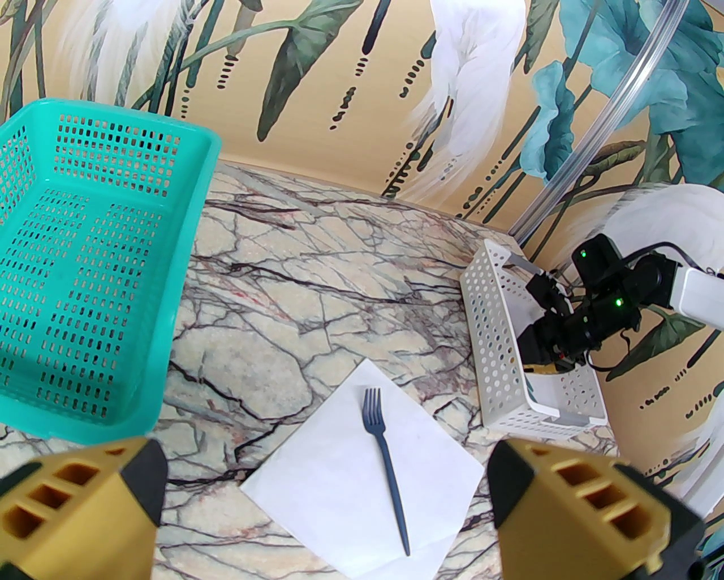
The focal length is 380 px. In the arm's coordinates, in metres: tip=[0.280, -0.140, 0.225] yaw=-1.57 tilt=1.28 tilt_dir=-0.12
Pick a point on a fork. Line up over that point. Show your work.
Fork: at (373, 419)
Spot straight below the gripper: (206, 524)
Gap right in the image ~ 0.151 m
Gap up in the image ~ 0.117 m
Image right, in the arm's axes = (cos(yaw), sin(yaw)) = (cos(-1.57), sin(-1.57)) = (0.001, -1.000)
Image up, in the arm's axes = (-sin(yaw), cos(yaw)) = (1.000, 0.001)
Move = gap right * image right + gap up * image up = 0.151 * (0.001, -1.000) + 0.117 * (1.000, 0.001) = (0.117, -0.151) m
Target = tip + move = (0.280, -0.140) + (0.117, -0.151) = (0.397, -0.291) m
Distance to move = sqrt(0.117**2 + (-0.151)**2) = 0.191 m
Lined up before the move (within 0.02 m)? 0.191 >= 0.02, so no
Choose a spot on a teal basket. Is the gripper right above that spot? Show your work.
Teal basket: at (104, 188)
Spot straight below the gripper: (206, 524)
Gap right in the image ~ -0.192 m
Gap up in the image ~ 0.326 m
Image right, in the arm's axes = (cos(yaw), sin(yaw)) = (cos(-1.57), sin(-1.57)) = (0.001, -1.000)
Image up, in the arm's axes = (-sin(yaw), cos(yaw)) = (1.000, 0.001)
Move = gap right * image right + gap up * image up = -0.192 * (0.001, -1.000) + 0.326 * (1.000, 0.001) = (0.326, 0.192) m
Target = tip + move = (0.280, -0.140) + (0.326, 0.192) = (0.606, 0.052) m
Distance to move = sqrt(0.326**2 + 0.192**2) = 0.378 m
Lined up (within 0.02 m)? 0.378 >= 0.02, so no
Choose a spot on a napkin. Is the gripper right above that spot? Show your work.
Napkin: at (323, 486)
Spot straight below the gripper: (206, 524)
Gap right in the image ~ 0.097 m
Gap up in the image ~ 0.046 m
Image right, in the arm's axes = (cos(yaw), sin(yaw)) = (cos(-1.57), sin(-1.57)) = (0.001, -1.000)
Image up, in the arm's axes = (-sin(yaw), cos(yaw)) = (1.000, 0.001)
Move = gap right * image right + gap up * image up = 0.097 * (0.001, -1.000) + 0.046 * (1.000, 0.001) = (0.046, -0.097) m
Target = tip + move = (0.280, -0.140) + (0.046, -0.097) = (0.326, -0.237) m
Distance to move = sqrt(0.046**2 + (-0.097)**2) = 0.107 m
Lined up (within 0.02 m)? 0.107 >= 0.02, so no
